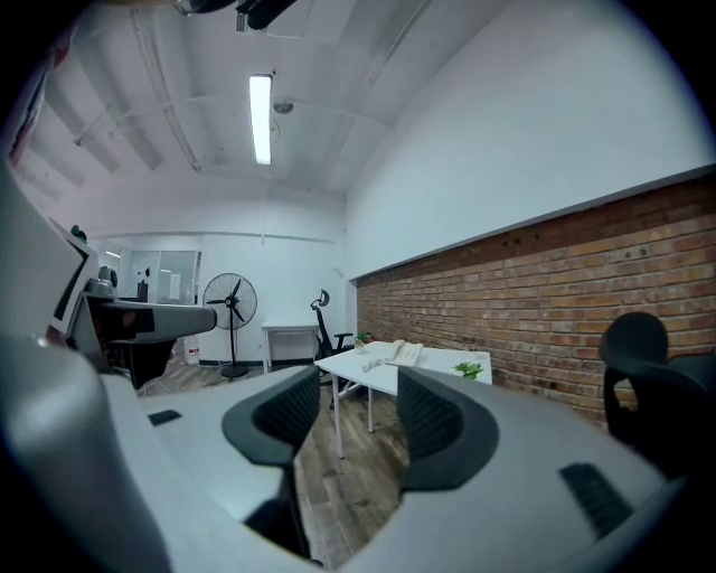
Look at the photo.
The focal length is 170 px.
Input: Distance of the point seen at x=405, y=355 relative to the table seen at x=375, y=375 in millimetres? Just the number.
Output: 217
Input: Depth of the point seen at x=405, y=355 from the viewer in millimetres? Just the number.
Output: 805
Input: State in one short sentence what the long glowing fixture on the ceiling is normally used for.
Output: It is used to light up the room.
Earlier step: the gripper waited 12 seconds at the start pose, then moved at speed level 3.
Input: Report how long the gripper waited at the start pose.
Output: 12 seconds
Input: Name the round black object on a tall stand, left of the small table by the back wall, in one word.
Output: Fan
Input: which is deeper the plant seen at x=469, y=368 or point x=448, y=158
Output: point x=448, y=158
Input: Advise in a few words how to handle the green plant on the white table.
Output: Grip gently, avoid crushing the leaves.
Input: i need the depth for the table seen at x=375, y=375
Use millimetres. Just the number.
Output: 670
